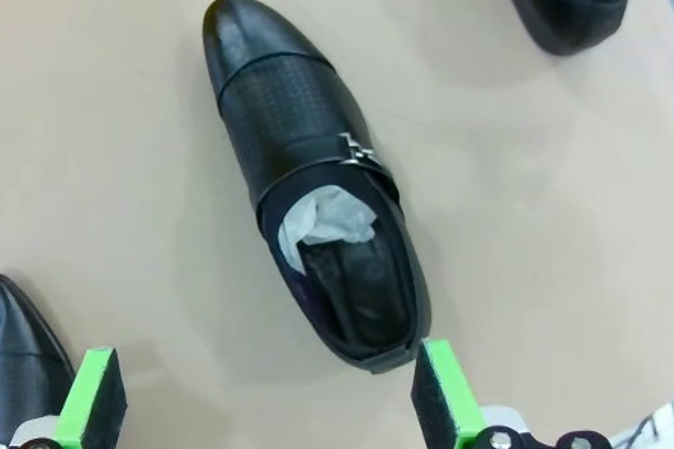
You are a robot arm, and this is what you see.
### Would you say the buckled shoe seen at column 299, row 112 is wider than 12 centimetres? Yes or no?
No

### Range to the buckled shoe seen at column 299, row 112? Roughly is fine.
Around 13 inches.

